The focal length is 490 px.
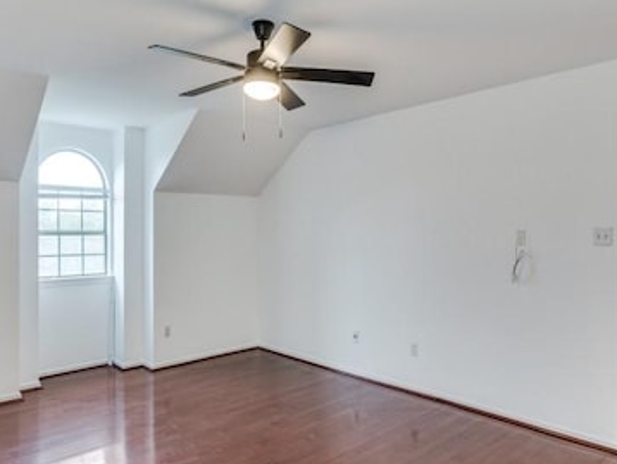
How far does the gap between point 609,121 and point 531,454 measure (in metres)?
2.21

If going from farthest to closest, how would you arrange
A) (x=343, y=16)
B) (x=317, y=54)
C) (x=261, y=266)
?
(x=261, y=266), (x=317, y=54), (x=343, y=16)

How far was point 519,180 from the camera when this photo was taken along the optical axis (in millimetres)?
3657

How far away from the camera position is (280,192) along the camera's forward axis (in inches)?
222

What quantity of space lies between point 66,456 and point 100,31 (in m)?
2.62

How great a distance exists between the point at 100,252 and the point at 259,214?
6.02 ft

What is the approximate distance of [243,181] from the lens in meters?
5.50

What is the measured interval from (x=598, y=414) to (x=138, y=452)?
3.04 metres

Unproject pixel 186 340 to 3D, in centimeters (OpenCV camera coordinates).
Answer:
(-133, 119, 529)

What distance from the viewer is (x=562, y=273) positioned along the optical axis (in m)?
3.46

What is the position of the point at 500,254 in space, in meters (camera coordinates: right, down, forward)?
(1.46, 0.17, 3.76)

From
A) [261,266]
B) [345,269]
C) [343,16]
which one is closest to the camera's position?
[343,16]

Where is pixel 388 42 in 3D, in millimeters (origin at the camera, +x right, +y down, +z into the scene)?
(464, -1106, 2865)

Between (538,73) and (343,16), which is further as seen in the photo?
(538,73)

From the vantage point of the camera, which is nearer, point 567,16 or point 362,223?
point 567,16

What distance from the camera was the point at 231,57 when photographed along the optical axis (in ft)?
10.2

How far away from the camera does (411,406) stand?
4.00 m

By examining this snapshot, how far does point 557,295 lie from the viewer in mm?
3483

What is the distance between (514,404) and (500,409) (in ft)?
0.40

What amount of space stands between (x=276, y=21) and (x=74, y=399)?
3543mm

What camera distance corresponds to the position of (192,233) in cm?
535

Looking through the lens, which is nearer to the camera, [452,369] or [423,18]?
[423,18]

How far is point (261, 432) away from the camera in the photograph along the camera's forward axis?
348cm
